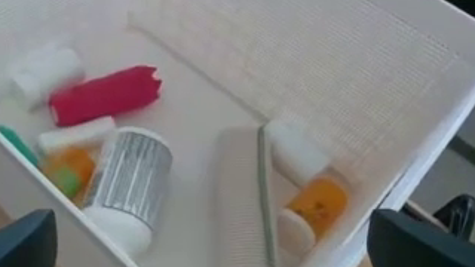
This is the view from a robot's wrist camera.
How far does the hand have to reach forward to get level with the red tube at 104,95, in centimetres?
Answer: Close to 38.3 cm.
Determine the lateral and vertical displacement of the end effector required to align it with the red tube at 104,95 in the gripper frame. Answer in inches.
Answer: Go 3.4 in left and 2.4 in down.
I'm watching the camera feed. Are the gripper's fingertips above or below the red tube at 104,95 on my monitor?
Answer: In the photo, the gripper's fingertips are below the red tube at 104,95.
